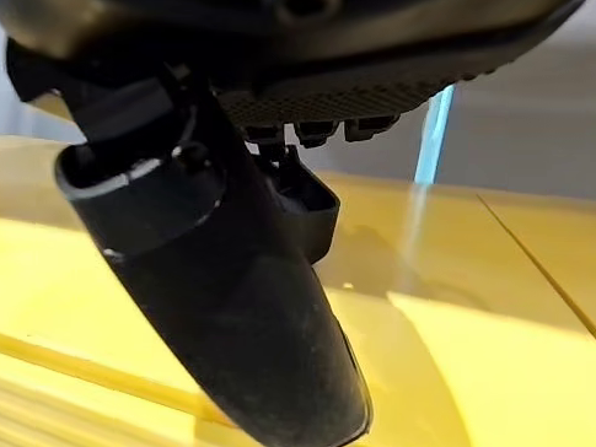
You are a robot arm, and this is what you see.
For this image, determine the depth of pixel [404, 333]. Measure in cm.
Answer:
14.2 cm
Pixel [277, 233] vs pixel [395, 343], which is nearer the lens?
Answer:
pixel [277, 233]
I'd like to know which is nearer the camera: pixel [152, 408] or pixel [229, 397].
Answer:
pixel [229, 397]
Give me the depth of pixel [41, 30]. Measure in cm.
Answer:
4.7 cm
